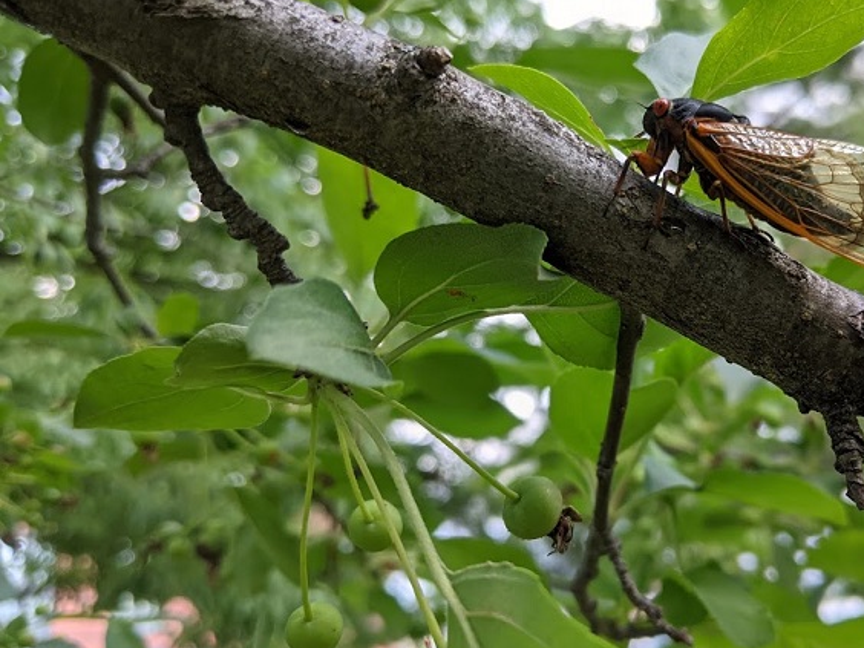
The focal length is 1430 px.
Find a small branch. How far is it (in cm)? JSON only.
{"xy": [602, 507], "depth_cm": 19.0}
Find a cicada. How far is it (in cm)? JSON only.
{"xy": [800, 186], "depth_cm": 16.8}
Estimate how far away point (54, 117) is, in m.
0.227
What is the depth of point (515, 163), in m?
0.146
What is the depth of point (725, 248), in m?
0.152
